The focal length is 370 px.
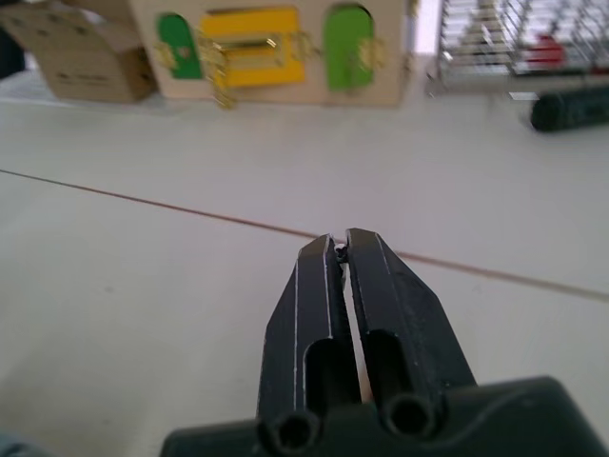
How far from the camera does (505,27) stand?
334mm

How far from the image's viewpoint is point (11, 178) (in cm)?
31.9

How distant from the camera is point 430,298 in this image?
0.072m

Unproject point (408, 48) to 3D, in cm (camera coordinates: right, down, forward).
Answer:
(10.0, -17.4, 36.1)

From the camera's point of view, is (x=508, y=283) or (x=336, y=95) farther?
(x=336, y=95)

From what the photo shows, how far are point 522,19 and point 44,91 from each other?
1.899 ft

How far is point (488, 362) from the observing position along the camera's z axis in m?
0.165

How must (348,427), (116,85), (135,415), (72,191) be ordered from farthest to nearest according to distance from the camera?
1. (116,85)
2. (72,191)
3. (135,415)
4. (348,427)

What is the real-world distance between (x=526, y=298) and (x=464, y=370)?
16.0 cm

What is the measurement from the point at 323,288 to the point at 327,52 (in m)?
0.333

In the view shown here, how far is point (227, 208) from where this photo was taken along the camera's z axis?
24.3cm

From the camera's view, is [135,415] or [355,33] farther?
[355,33]

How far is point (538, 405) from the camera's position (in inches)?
1.89

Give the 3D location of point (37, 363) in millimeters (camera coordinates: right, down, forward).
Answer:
(-134, 69, 182)

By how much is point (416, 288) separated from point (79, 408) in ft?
0.556

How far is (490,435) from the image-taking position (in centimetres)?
4.6

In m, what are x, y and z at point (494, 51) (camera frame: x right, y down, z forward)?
(0.178, -0.164, 0.348)

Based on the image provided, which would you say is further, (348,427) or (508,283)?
(508,283)

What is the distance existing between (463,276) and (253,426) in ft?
0.573

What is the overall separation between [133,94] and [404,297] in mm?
486

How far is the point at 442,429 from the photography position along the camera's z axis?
4.9 centimetres

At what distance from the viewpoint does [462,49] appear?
14.19 inches

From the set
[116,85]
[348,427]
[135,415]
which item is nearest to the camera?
[348,427]
